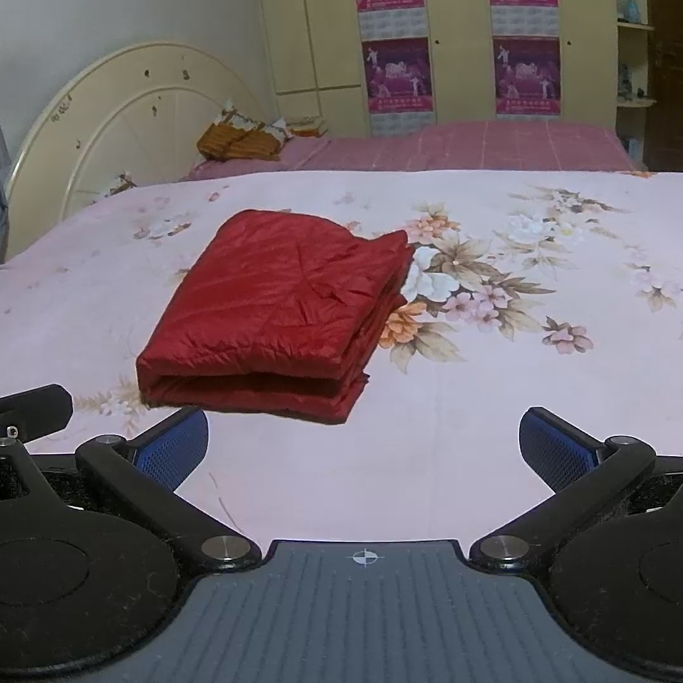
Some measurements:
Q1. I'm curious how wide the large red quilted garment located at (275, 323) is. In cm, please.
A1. 21.5 cm.

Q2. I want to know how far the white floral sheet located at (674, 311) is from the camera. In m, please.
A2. 0.441 m.

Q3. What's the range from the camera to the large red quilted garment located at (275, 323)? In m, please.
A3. 0.387 m.

